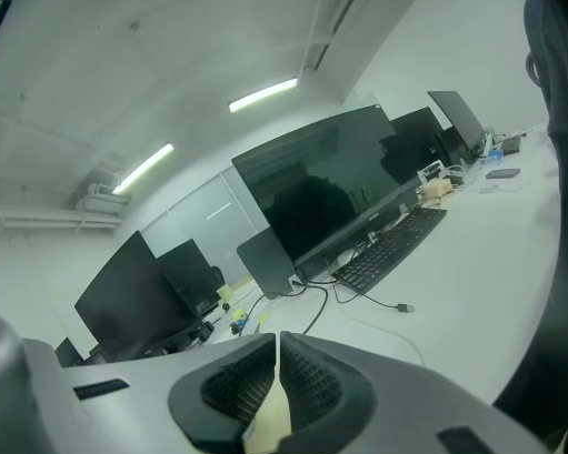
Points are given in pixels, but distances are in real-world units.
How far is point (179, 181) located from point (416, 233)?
3.63 m

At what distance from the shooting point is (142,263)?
1.416 ft

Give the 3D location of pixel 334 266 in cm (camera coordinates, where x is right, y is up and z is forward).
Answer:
(18.8, -14.6, 60.6)

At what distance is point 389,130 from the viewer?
0.58m

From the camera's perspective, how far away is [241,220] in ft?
10.24

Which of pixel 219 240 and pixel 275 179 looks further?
pixel 219 240

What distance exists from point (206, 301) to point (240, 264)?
6.974 ft

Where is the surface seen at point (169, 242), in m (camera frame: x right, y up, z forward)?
(-2.214, -0.254, 2.875)

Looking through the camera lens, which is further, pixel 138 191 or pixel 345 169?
pixel 138 191

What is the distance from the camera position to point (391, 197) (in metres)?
0.56

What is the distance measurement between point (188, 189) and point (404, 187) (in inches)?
133.17

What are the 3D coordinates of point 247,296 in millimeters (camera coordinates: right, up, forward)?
(-205, -391, 880)

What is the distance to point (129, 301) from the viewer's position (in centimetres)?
42.8

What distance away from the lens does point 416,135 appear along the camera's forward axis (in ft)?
3.12

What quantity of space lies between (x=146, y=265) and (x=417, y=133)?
5.396 ft

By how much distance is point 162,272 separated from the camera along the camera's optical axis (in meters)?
0.44

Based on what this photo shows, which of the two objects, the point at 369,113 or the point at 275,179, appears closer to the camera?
the point at 275,179

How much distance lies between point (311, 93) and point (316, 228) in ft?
14.27

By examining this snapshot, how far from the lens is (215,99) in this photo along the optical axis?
281.8cm

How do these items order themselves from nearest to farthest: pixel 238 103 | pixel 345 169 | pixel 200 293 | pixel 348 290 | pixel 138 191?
1. pixel 348 290
2. pixel 345 169
3. pixel 200 293
4. pixel 238 103
5. pixel 138 191

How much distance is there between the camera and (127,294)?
1.400ft

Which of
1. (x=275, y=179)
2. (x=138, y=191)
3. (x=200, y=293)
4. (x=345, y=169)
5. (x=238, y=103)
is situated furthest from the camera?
(x=138, y=191)

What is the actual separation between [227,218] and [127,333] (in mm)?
2751
